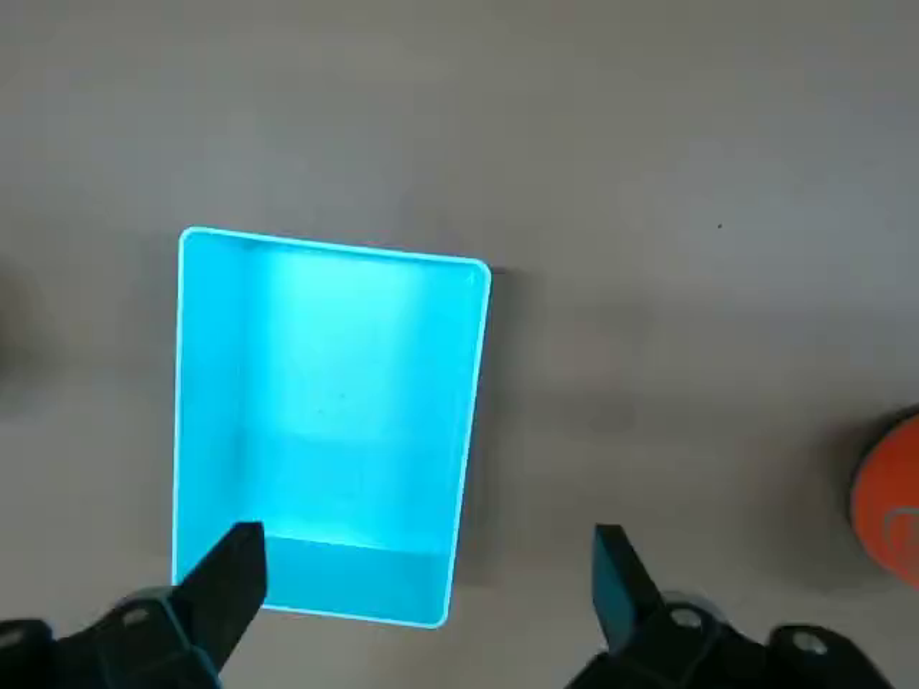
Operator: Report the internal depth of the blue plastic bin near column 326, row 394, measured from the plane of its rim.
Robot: 10.2 cm.
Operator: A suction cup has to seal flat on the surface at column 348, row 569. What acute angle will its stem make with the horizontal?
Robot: 7°.
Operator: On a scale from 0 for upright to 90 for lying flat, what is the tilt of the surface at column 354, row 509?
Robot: 90°.
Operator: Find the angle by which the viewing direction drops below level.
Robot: 80°.
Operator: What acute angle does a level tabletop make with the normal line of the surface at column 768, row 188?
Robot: 90°.
